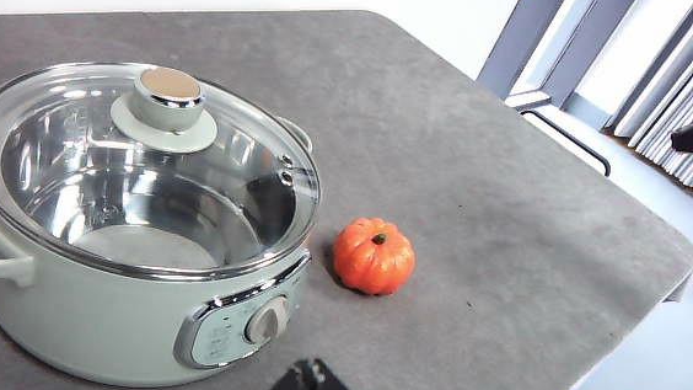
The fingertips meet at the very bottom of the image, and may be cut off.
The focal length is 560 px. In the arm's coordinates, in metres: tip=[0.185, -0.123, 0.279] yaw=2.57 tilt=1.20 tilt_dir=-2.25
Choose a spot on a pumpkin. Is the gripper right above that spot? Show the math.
Pumpkin: pixel (374, 256)
Going straight down, the gripper lands: below the picture
Error right in the picture ≈ 0.131 m
Error up in the picture ≈ 0.330 m
Picture right, in the arm's axes = (cos(yaw), sin(yaw)) = (cos(2.57), sin(2.57)) = (-0.841, 0.541)
Picture up, in the arm's axes = (-sin(yaw), cos(yaw)) = (-0.541, -0.841)
Move = error right * picture right + error up * picture up = 0.131 * (-0.841, 0.541) + 0.330 * (-0.541, -0.841) = (-0.289, -0.207) m
Target = tip + move = (0.185, -0.123) + (-0.289, -0.207) = (-0.104, -0.330) m
Length of the move = sqrt((-0.289)^2 + (-0.207)^2) = 0.355 m
Lined up (within 0.02 m)? 0.355 >= 0.02, so no
